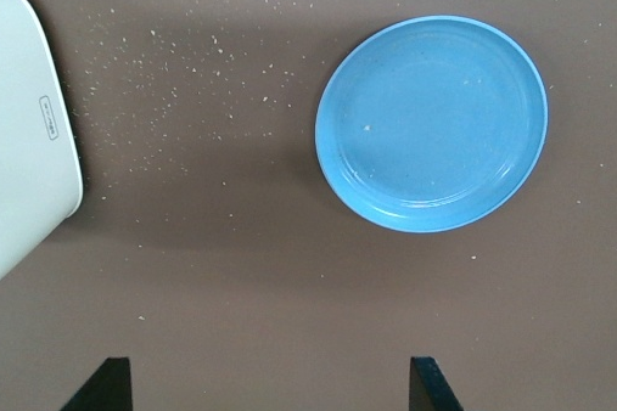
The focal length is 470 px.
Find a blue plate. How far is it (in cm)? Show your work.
Pixel: (432, 131)
Opposite edges: (349, 206), (514, 41)
Size in the image = √((514 − 349)² + (206 − 41)²) = 233 px
Physical size ≈ 19.6 cm
Depth = focal length × physical size ÷ size in the image = 470 × 19.6 ÷ 233 = 39.5 cm
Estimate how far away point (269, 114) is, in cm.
43.3
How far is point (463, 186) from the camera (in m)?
0.445
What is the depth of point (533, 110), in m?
0.401
